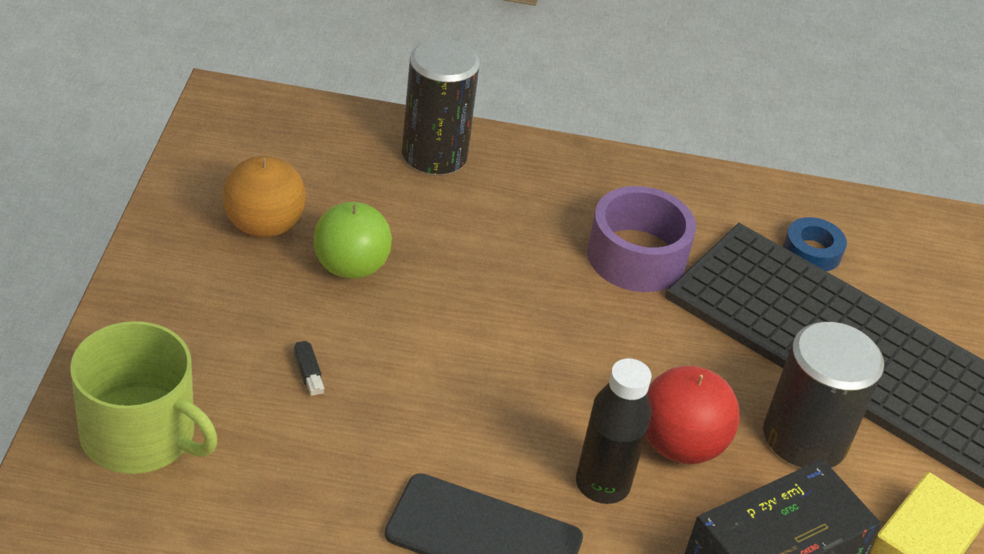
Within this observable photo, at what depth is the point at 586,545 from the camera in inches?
45.69

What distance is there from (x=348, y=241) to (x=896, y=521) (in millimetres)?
513

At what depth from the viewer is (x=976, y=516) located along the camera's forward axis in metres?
1.17

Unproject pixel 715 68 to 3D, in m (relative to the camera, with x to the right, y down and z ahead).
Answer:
(0.440, -0.411, 2.926)

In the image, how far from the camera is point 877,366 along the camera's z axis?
1.18 m

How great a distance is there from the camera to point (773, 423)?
123.5 centimetres

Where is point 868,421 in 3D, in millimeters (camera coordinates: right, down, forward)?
(327, 125, 1288)

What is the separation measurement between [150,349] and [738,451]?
49.3cm

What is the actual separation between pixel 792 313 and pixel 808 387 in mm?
186

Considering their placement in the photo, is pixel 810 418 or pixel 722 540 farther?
pixel 810 418

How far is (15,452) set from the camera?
116.4 centimetres

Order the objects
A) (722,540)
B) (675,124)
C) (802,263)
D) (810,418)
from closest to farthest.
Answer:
(722,540)
(810,418)
(802,263)
(675,124)

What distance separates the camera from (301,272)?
52.85 inches

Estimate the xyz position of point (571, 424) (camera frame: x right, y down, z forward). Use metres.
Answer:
(0.067, 0.124, 1.248)

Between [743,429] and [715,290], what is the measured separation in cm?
15.4

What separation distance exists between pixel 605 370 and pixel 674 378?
107mm

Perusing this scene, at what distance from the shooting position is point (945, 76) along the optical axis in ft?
9.82

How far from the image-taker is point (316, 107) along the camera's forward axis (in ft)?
4.97

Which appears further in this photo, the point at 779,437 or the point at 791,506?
the point at 779,437

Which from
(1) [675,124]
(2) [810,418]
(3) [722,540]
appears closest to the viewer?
(3) [722,540]

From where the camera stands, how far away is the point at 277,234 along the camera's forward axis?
4.442 feet

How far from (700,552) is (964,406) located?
328 millimetres
